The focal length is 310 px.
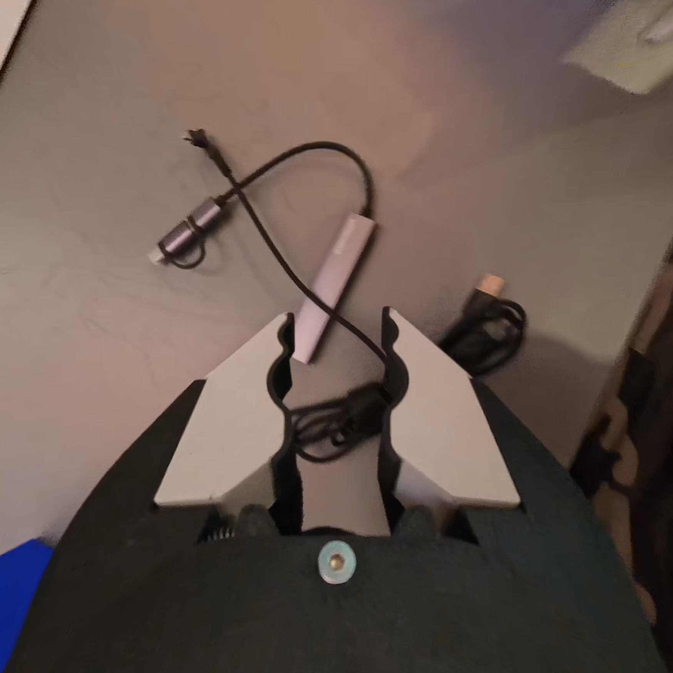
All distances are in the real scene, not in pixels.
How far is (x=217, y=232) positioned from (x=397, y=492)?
8.21 inches

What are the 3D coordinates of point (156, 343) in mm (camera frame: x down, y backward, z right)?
(5, -220, -126)

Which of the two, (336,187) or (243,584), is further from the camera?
(336,187)

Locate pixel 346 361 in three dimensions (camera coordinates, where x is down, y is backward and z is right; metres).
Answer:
(0.018, -0.215, 0.008)

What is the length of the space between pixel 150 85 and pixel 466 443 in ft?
0.979

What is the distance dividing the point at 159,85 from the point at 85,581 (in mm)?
289

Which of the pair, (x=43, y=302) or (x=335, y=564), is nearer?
(x=335, y=564)

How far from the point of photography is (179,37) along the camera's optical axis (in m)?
0.225

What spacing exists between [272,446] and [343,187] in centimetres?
19.6

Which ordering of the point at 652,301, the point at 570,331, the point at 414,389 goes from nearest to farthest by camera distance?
the point at 414,389
the point at 570,331
the point at 652,301

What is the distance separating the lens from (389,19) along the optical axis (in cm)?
22.1

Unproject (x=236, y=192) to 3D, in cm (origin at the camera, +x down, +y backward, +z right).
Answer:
(-9.6, -21.1, -6.6)

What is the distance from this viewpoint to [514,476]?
0.065 meters

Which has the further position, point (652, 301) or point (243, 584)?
point (652, 301)

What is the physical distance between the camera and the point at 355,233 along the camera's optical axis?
209 millimetres

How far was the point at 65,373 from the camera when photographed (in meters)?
0.221

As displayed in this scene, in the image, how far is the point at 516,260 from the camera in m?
0.213

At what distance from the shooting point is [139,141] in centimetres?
22.4

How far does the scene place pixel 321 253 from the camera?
0.218 metres

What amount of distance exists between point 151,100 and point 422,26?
0.195 meters

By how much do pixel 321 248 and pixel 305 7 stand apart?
16.7 centimetres

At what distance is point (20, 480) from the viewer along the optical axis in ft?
0.721

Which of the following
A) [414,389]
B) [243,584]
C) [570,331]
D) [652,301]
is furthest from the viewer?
[652,301]
